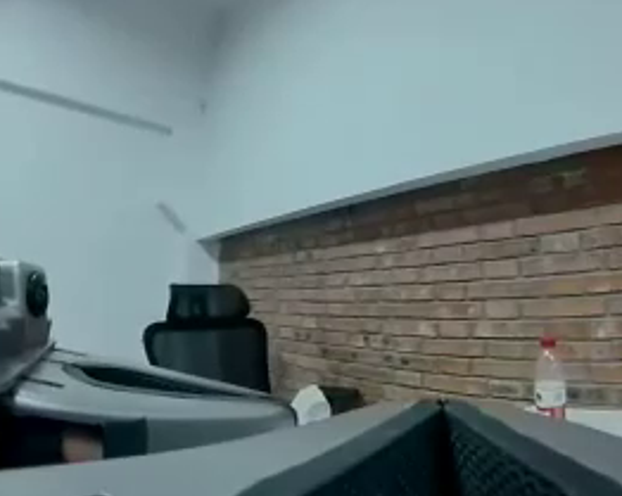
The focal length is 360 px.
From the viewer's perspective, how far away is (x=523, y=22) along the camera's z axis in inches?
29.42

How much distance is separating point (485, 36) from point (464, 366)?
3.196 ft

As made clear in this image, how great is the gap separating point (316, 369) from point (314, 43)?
1.387 metres

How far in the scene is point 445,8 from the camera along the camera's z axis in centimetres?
95.8

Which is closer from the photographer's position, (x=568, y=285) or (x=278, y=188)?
(x=568, y=285)

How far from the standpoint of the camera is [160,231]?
2.235 metres

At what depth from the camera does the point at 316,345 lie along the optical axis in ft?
4.948

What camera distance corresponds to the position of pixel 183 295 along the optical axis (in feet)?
4.596

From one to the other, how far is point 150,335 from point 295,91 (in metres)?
1.114

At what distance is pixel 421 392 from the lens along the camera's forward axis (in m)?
1.087

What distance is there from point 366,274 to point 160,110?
1759 mm

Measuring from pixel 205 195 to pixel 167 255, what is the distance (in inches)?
16.51

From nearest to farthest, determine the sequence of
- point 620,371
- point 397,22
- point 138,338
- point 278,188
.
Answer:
point 620,371 < point 397,22 < point 278,188 < point 138,338

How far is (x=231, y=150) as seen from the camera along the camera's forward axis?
1982mm

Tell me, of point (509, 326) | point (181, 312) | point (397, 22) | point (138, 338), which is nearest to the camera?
point (509, 326)

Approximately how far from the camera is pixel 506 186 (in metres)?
0.894

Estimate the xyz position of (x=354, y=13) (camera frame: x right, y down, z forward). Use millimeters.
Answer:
(122, -940, 1308)

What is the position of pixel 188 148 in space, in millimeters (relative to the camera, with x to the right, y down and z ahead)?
(-793, -614, 2356)

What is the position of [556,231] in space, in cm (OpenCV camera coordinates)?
(61.5, -3.9, 77.3)

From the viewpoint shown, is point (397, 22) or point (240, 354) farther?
point (240, 354)

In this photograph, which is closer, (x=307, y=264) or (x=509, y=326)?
(x=509, y=326)

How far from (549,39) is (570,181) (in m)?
0.383

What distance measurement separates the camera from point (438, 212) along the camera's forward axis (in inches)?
42.43
